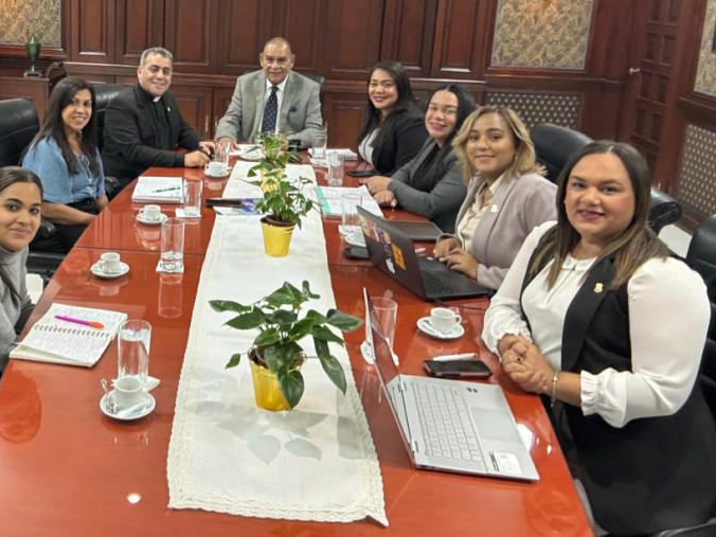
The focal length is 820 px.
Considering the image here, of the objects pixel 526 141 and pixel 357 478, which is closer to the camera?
pixel 357 478

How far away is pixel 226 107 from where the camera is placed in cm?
626

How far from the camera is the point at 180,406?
1.56 m

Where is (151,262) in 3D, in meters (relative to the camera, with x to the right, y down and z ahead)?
(-0.60, -0.02, 2.38)

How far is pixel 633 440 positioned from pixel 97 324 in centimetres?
122

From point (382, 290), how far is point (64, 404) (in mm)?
1008

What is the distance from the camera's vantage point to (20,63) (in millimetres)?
6412

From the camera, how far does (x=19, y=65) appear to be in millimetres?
6423

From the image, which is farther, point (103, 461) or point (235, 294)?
point (235, 294)

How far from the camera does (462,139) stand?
2.90 metres

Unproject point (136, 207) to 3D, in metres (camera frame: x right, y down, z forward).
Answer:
(-0.82, -0.23, 3.00)

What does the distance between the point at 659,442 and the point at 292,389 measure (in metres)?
0.85

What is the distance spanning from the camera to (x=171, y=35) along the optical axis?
6135 millimetres

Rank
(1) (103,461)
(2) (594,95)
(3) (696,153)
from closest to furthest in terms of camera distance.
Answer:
(1) (103,461) < (3) (696,153) < (2) (594,95)

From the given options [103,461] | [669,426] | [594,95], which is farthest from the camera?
[594,95]

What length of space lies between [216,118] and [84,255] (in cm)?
401

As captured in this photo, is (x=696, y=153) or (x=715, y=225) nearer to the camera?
(x=715, y=225)

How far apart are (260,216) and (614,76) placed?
491cm

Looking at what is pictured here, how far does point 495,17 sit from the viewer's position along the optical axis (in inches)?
255

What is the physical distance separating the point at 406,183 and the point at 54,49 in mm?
3988

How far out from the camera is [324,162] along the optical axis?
404cm

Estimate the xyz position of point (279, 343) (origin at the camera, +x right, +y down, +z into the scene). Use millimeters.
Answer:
(-142, 136, 1477)

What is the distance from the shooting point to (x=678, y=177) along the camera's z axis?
19.8ft
